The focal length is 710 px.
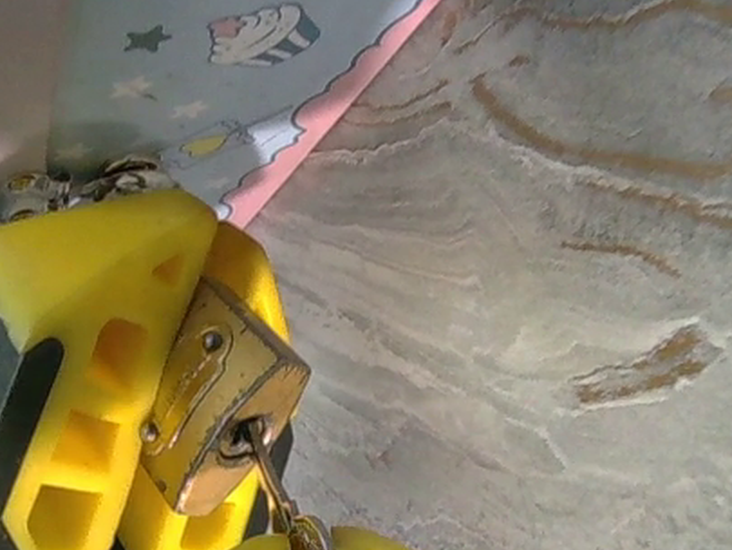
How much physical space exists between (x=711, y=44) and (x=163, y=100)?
0.08 metres

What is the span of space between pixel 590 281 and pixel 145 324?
66 mm

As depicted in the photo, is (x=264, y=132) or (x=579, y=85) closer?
(x=579, y=85)

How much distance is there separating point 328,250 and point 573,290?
7.4 centimetres

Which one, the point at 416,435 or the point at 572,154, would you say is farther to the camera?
the point at 416,435

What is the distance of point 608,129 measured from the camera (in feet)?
0.31

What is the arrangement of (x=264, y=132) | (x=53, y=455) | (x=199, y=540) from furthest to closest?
(x=264, y=132) > (x=199, y=540) > (x=53, y=455)

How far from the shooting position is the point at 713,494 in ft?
0.30

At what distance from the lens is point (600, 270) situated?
3.91 inches

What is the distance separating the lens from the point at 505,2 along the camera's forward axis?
0.10m

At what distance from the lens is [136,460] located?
0.11 meters

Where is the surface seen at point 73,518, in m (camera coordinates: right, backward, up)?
(-0.044, -0.100, -0.036)

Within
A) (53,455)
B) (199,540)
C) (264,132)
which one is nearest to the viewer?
(53,455)

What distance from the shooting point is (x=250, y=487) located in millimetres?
127

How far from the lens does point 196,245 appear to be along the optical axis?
0.11 meters

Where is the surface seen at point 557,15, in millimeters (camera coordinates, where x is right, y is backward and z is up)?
(25, -98, 34)

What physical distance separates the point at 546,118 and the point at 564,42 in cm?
1.0

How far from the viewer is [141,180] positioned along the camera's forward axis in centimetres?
13.3

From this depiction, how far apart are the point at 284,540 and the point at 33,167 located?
0.08 m

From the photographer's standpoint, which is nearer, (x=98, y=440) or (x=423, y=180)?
(x=98, y=440)

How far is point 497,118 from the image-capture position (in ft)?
0.36

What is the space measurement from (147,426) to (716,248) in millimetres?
82

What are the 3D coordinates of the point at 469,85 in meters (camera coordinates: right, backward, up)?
(0.016, -0.115, 0.030)
